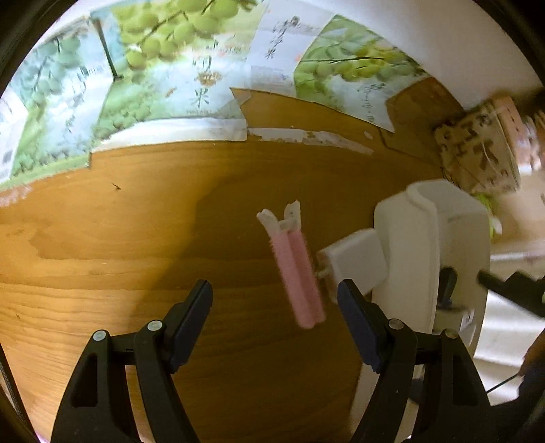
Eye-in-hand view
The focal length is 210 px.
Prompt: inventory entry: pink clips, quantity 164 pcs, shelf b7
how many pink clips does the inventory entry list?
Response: 164 pcs

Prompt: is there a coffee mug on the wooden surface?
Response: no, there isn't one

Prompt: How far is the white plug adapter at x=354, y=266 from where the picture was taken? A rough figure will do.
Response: 17 cm

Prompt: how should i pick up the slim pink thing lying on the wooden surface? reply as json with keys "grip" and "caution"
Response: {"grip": "close the fingers gently across its narrow middle", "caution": "avoid bumping the white object right beside it"}

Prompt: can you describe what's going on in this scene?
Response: a gripper with two dark fingers is over a brown wooden surface, near a slim pink item and a small white object. a white container stands on the right, and a sheet printed with green grapes lies along the top. the view is circular, with dark corners around it.

